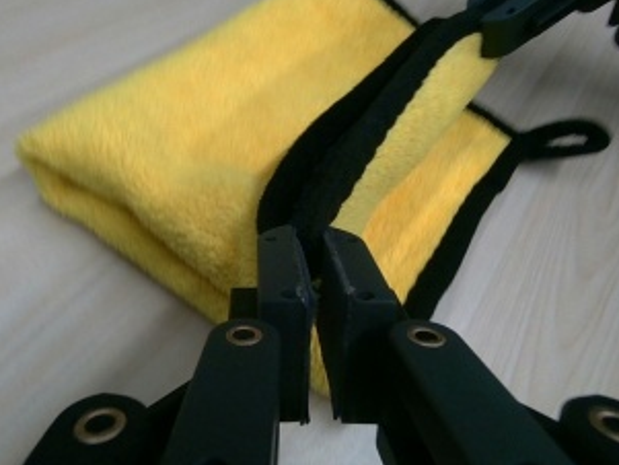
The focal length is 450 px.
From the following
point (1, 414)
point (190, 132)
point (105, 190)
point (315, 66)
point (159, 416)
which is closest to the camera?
point (159, 416)

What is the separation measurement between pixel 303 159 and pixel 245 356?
97 millimetres

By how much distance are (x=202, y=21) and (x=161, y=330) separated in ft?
0.548

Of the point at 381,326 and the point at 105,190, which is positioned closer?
the point at 381,326

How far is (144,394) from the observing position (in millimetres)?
132

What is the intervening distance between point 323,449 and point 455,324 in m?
0.074

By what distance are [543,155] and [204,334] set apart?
206 millimetres

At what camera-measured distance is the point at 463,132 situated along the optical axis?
0.230 m

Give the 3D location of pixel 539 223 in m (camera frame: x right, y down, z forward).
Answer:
(0.112, -0.004, 0.230)

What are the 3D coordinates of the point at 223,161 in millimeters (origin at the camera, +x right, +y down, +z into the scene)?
(-34, -28, 172)

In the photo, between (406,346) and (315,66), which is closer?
(406,346)

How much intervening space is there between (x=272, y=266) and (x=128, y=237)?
8.3 centimetres

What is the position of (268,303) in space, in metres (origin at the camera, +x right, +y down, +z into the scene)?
(-0.007, 0.012, 0.076)

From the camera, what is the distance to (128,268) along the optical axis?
5.90 inches

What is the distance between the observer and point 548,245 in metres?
0.223

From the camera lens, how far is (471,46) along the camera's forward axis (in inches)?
7.98

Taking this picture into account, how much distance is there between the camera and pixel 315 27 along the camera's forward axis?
9.21 inches

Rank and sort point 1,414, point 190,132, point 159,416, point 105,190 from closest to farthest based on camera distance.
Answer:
point 159,416 < point 1,414 < point 105,190 < point 190,132

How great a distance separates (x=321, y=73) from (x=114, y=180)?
0.119 metres

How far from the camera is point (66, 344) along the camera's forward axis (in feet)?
0.430

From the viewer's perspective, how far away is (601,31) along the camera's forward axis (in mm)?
372

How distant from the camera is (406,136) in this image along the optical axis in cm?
17.2

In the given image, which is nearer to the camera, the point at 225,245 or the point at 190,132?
the point at 225,245
